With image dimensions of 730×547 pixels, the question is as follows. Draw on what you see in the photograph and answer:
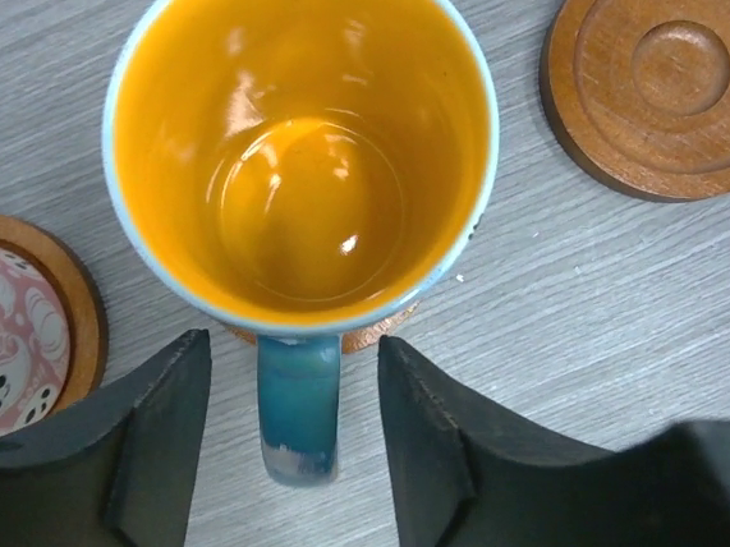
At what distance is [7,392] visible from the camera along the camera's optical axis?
0.169m

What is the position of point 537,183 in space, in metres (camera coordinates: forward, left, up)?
(0.245, -0.072, 0.038)

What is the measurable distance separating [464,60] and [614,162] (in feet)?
0.462

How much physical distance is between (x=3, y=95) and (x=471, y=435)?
254 mm

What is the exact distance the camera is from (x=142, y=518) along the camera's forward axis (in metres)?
0.080

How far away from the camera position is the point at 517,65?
24.7 cm

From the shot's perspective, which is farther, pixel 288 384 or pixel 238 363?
pixel 238 363

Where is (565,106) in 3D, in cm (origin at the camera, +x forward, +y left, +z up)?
(23.7, -8.1, 6.8)

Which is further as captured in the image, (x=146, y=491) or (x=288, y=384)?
(x=288, y=384)

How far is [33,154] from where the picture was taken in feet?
0.755

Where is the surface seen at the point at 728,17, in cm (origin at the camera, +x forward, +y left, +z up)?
(24.5, -14.8, 10.5)

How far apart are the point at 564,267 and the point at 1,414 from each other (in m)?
0.222

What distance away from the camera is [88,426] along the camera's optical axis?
79mm

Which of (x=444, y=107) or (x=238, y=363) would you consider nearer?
(x=444, y=107)

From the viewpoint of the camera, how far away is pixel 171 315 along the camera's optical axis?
23.1 cm

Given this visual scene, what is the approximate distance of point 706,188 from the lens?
0.238 metres

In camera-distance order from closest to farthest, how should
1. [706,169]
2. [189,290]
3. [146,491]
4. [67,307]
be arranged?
[146,491] < [189,290] < [67,307] < [706,169]

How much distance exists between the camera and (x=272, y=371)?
12.1 centimetres

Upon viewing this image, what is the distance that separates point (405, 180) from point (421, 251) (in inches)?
1.59

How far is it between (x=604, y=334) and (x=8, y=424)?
0.234m

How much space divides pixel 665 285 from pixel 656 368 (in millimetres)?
35

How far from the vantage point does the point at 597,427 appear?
0.242m

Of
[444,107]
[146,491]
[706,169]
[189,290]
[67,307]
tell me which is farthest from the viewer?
[706,169]
